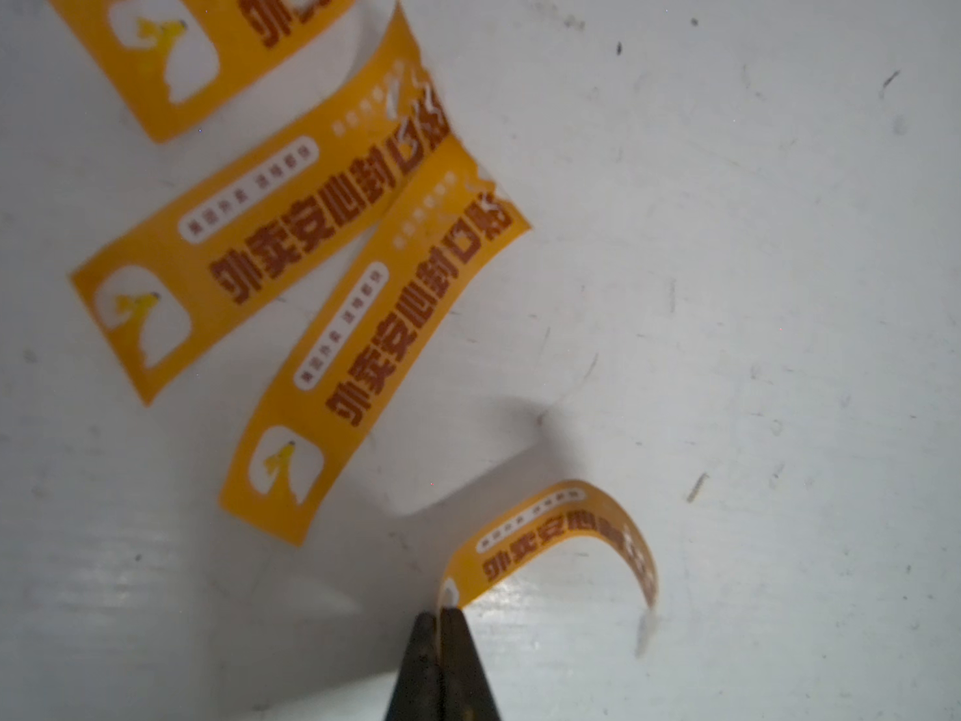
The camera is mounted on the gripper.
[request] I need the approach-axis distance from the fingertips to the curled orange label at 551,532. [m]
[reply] 0.014 m.
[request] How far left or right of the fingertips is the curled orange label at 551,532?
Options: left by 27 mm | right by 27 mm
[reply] right by 27 mm
